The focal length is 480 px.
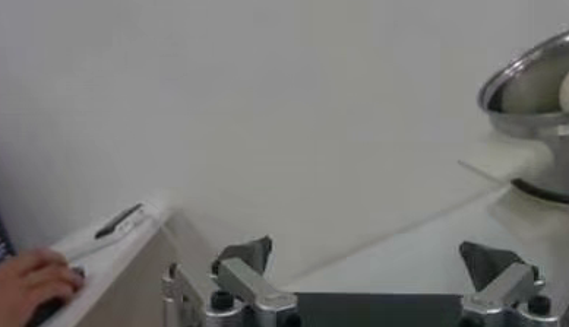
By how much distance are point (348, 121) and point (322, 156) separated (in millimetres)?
68

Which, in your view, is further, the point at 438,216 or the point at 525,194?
the point at 438,216

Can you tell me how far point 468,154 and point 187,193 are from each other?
499mm

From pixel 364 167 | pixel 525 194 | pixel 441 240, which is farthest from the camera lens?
pixel 364 167

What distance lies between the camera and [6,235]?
0.816 meters

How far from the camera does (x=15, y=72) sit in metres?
0.770

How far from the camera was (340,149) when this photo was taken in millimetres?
730

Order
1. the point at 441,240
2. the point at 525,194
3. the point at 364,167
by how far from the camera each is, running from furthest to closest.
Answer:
1. the point at 364,167
2. the point at 441,240
3. the point at 525,194

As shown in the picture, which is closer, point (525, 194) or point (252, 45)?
point (525, 194)

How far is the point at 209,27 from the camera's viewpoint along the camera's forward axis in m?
0.705

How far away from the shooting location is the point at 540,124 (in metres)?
0.327

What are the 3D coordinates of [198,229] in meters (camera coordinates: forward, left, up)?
(0.801, 0.134, -0.104)

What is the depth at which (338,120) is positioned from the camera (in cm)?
71.8

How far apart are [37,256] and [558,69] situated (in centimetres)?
58.9

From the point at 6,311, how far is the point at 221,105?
0.367m

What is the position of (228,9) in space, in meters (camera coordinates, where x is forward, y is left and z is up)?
(0.693, 0.078, 0.221)

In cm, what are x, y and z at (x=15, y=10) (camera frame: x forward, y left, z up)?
(74.2, 39.0, 22.4)

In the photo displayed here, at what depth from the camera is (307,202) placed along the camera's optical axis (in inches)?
30.02

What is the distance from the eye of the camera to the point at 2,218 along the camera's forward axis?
33.22 inches

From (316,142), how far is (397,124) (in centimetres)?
12.4

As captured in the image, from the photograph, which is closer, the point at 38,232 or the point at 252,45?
the point at 252,45

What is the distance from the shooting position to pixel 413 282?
0.622 m

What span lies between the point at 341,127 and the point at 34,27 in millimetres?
475
